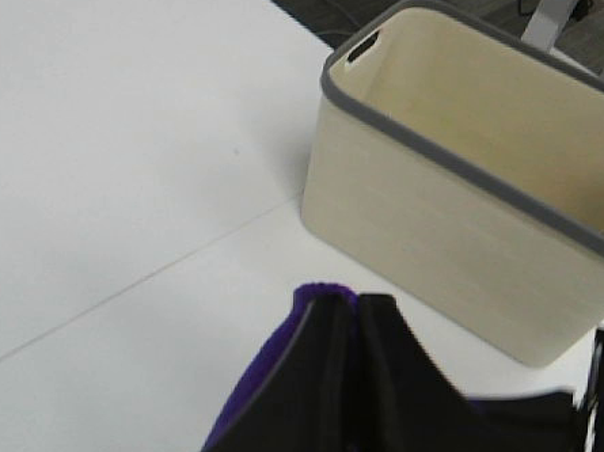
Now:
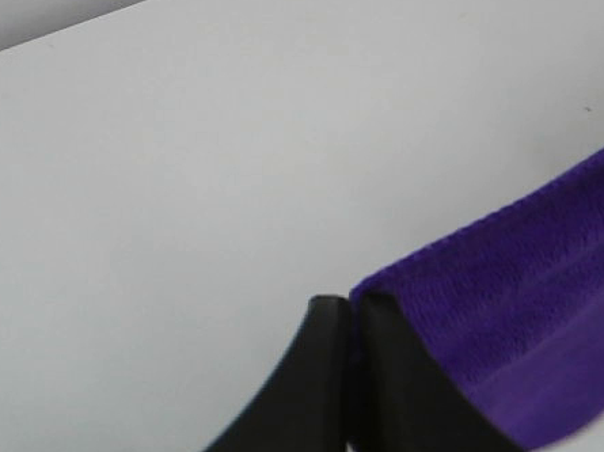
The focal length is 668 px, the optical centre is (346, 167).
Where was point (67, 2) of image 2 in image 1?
out of view
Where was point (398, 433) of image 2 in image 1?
on the gripper
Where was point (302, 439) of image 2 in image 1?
on the gripper
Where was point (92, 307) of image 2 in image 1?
out of view
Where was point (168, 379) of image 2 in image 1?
out of view
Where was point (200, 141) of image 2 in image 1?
out of view
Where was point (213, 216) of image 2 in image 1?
out of view
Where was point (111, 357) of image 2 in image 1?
out of view
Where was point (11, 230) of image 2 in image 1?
out of view
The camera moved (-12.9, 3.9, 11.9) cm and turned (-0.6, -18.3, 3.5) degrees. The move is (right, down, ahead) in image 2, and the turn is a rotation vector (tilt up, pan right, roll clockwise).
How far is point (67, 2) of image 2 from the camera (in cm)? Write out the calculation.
Match in image 1: out of view, so can't triangulate
Depth ≈ 78.7 cm
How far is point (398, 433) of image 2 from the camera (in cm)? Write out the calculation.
Match in image 1: it moves with the camera, so can't triangulate
Depth ≈ 7.5 cm
